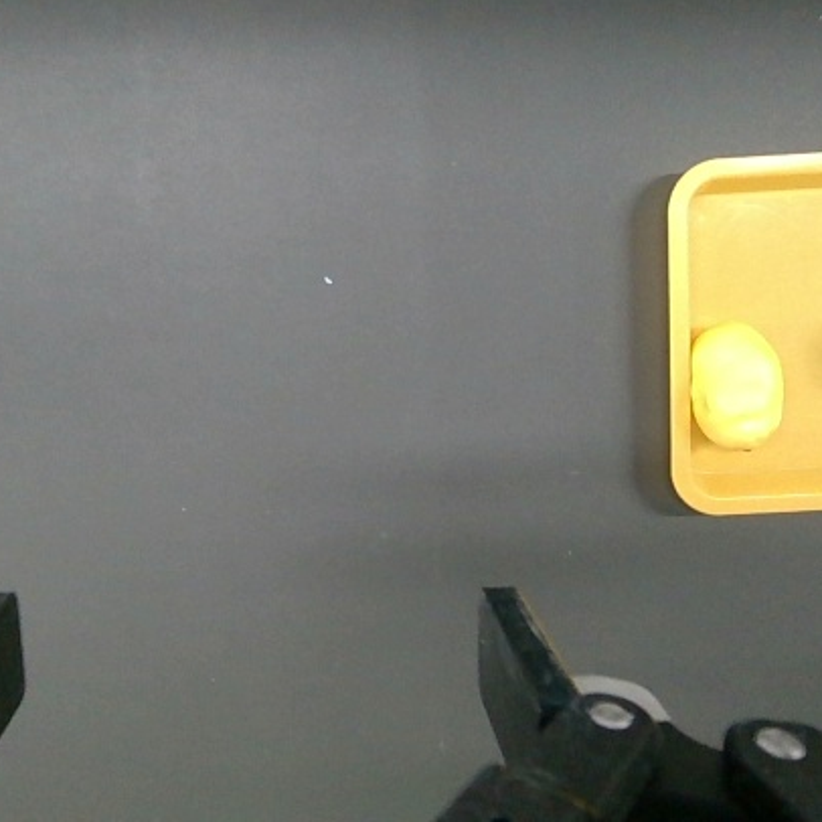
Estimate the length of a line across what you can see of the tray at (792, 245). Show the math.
Actual span ≈ 26.4 cm
Edge pixels: (805, 154), (808, 508)
Span in pixels = sqrt((808 - 805)^2 + (508 - 154)^2) = 354 px
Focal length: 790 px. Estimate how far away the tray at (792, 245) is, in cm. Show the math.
Distance = focal length * actual span / span in pixels = 790 * 26.4 / 354 = 58.9 cm
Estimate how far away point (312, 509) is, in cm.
62.4
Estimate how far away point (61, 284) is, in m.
0.613
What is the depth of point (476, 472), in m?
0.617
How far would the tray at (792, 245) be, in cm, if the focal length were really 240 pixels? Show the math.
Distance = focal length * actual span / span in pixels = 240 * 26.4 / 354 = 17.9 cm
